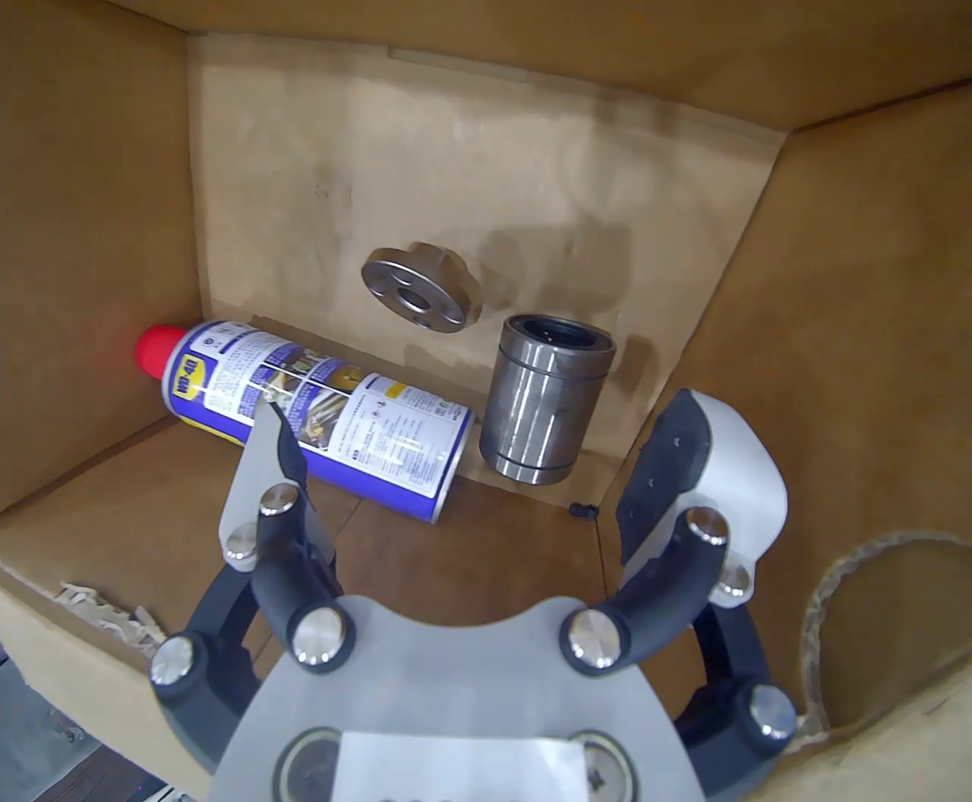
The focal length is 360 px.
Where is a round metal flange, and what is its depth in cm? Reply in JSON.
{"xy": [419, 288], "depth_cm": 16.6}
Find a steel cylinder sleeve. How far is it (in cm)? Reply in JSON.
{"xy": [542, 398], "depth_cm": 15.7}
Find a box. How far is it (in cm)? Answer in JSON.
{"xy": [487, 175], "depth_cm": 16.8}
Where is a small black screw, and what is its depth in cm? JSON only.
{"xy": [581, 512], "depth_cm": 23.5}
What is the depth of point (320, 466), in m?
0.180
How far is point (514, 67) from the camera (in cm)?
14.3
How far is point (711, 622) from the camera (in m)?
0.074
